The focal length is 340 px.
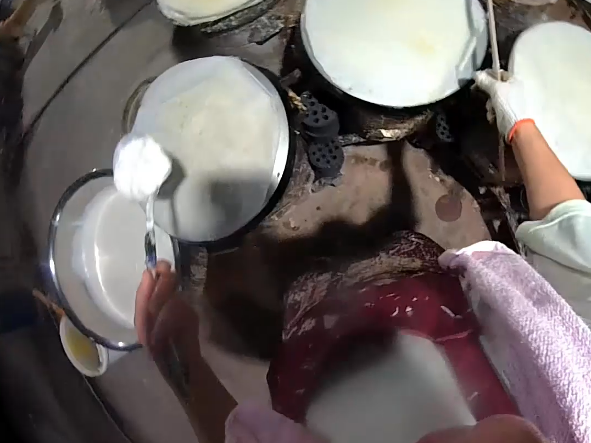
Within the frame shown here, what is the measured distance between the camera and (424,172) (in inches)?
52.16

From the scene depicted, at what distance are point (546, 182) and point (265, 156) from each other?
48.5 centimetres

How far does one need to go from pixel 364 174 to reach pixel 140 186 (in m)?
1.04

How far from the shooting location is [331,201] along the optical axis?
1.35m

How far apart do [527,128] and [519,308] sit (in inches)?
13.38

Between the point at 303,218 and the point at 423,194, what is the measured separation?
517 millimetres

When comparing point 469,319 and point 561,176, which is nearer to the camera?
point 469,319

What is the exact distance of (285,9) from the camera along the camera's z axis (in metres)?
0.81

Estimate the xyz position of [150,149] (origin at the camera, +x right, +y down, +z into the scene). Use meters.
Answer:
(-0.190, -0.087, 0.399)

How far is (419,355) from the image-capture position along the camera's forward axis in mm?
245

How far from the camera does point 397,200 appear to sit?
1358 mm

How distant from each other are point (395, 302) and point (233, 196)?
1.394 feet

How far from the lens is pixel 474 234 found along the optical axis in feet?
4.31

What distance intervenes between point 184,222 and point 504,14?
0.96 meters

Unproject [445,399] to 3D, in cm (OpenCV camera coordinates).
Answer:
(9.6, 12.6, 19.4)

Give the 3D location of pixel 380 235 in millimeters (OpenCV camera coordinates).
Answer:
(345, 59, 1352)

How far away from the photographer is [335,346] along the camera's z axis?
313mm

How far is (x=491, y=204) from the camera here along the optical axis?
118.0 cm

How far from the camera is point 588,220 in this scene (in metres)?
0.29
